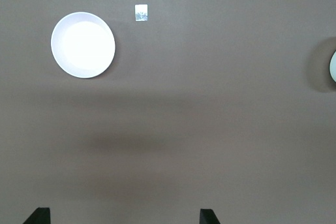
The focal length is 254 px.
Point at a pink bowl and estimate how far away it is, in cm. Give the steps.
Position in the image: (83, 46)
Edges: (83, 12), (83, 77)
Size in the image = 77 - 12 = 65 px
Physical size ≈ 12.8 cm
Depth = focal length · physical size / size in the image = 254 · 12.8 / 65 = 50.0 cm
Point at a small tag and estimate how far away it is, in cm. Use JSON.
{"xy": [141, 12], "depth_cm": 49.9}
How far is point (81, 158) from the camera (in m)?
0.59
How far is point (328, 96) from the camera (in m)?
0.56
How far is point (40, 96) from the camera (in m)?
0.54
